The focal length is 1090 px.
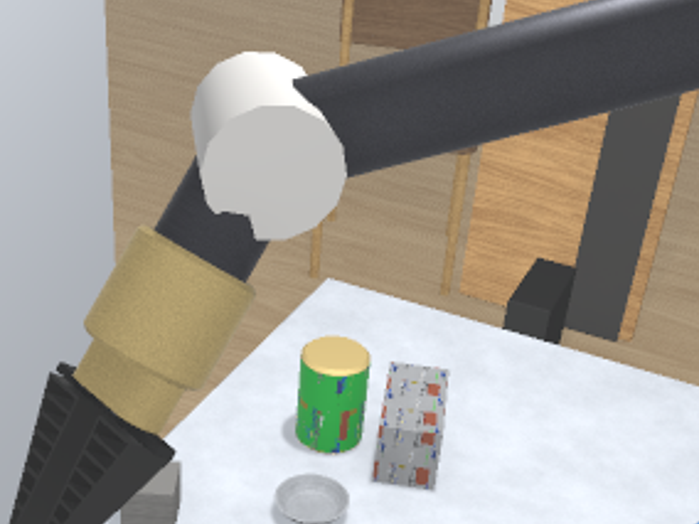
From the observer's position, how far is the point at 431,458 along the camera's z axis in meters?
1.110

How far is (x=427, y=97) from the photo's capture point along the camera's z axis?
0.557m

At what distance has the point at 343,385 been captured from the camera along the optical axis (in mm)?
1123

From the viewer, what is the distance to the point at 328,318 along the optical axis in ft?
4.658

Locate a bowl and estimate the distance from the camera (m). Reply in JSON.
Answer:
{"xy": [311, 500], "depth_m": 1.093}

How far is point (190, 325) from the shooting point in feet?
1.838

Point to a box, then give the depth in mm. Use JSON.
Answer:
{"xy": [412, 426], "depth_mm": 1102}

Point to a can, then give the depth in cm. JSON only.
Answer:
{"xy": [333, 394], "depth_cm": 112.8}

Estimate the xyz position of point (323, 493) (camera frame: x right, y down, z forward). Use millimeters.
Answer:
(-27, 237, 1101)

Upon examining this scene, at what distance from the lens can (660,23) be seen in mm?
545

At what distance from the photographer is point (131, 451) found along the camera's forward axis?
0.553m

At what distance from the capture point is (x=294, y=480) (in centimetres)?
110.0
